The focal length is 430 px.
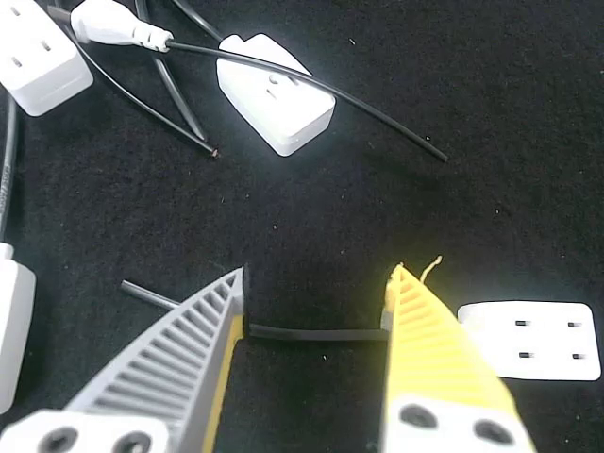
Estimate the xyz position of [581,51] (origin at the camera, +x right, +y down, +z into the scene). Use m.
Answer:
(0.165, -0.096, 0.242)

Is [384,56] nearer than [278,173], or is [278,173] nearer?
[278,173]

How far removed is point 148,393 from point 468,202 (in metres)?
0.165

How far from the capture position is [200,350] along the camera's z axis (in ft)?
0.304

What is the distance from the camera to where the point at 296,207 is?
0.183m

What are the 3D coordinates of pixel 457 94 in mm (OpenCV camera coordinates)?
(84, -63, 217)

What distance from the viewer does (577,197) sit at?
0.684ft

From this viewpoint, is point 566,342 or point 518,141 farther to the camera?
point 518,141

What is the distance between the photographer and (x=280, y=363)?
16.2 centimetres

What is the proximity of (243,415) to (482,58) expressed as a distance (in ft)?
0.683

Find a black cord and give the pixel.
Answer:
(317,332)

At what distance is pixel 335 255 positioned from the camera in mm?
179

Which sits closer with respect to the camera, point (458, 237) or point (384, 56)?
point (458, 237)

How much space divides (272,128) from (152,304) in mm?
83

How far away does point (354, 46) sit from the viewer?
217 millimetres

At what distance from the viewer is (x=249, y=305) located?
16.8 cm

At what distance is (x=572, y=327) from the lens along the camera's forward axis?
16.6 centimetres

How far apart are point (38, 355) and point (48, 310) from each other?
0.050ft
